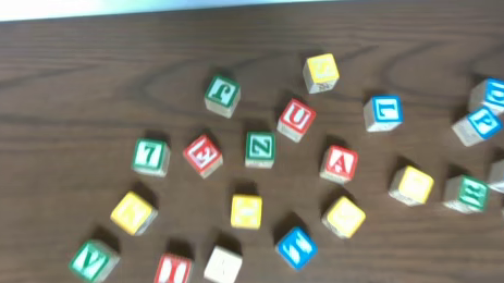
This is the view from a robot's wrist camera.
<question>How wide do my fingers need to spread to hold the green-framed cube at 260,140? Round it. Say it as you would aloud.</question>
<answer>three centimetres</answer>
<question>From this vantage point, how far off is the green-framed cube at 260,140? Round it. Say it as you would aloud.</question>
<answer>thirty-seven centimetres</answer>
